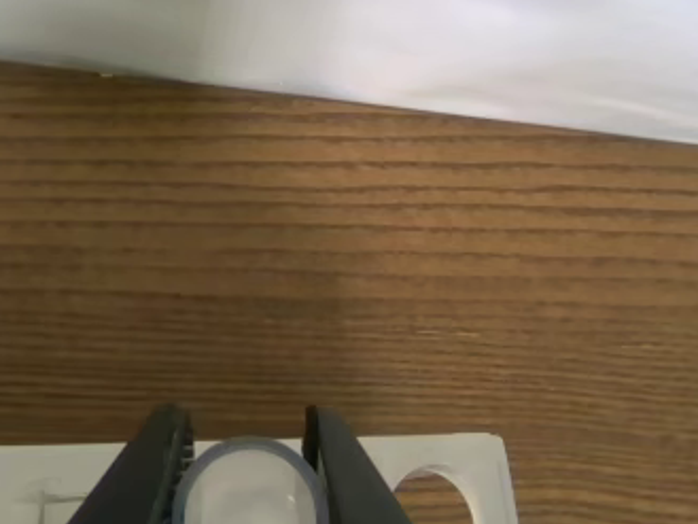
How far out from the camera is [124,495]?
0.240ft

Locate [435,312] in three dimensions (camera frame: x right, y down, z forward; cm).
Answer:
(2.8, 1.7, 24.0)

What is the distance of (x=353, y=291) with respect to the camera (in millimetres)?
234

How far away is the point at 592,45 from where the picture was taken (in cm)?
24.2

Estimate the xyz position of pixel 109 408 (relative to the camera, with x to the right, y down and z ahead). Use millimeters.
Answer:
(-70, 43, 197)

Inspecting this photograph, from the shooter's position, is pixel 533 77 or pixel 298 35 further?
pixel 533 77

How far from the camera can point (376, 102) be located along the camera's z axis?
265 millimetres

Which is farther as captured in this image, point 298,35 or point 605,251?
point 605,251

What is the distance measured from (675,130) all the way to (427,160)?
0.105 metres

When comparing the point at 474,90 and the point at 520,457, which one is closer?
the point at 520,457

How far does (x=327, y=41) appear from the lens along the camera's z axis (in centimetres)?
23.2

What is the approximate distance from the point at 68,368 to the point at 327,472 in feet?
0.466

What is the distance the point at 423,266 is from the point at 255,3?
104 mm

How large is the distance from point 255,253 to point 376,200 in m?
0.049

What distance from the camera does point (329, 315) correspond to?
228 millimetres

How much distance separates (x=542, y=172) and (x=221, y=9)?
136mm

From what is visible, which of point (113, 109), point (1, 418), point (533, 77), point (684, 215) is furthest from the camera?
point (684, 215)

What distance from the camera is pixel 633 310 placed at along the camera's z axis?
26.4cm

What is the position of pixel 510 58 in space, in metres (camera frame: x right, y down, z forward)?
(0.054, -0.070, 0.245)

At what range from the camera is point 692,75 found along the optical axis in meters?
0.260

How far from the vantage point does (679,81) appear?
26.4 cm

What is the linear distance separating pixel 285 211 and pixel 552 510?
0.126 m

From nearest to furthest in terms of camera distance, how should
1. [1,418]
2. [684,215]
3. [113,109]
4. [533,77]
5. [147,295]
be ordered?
[1,418] < [147,295] < [113,109] < [533,77] < [684,215]
